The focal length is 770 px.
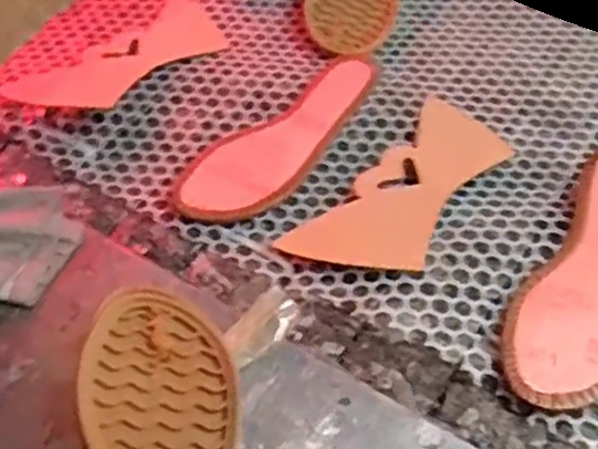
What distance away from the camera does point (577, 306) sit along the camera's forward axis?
516mm

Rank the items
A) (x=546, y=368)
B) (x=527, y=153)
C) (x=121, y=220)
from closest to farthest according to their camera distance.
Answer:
(x=546, y=368) → (x=121, y=220) → (x=527, y=153)

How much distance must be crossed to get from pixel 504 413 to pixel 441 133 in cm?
24.5

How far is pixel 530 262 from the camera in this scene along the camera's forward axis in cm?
54.3

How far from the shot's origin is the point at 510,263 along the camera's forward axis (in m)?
0.545

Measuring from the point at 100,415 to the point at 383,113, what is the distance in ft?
1.204

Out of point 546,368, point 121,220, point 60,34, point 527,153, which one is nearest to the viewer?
point 546,368

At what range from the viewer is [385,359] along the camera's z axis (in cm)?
50.6

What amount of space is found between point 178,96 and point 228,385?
31.3 centimetres

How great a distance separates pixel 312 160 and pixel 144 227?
142mm

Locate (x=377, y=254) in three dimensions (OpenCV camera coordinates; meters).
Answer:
(0.056, 0.022, 0.550)

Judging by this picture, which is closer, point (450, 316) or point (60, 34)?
point (450, 316)

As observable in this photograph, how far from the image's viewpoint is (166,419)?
0.408m

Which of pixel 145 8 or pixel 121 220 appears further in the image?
pixel 145 8

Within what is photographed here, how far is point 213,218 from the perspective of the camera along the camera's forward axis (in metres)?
0.575

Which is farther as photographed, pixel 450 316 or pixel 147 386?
pixel 450 316

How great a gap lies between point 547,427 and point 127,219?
32.4 cm

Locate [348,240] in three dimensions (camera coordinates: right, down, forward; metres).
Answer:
(0.036, 0.012, 0.563)

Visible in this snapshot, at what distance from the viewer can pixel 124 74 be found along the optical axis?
0.659 meters

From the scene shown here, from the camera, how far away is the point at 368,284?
531mm

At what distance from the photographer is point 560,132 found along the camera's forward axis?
0.658m

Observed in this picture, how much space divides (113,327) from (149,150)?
214 mm

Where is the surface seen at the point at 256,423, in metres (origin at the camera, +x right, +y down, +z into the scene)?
(-0.024, 0.113, 0.440)
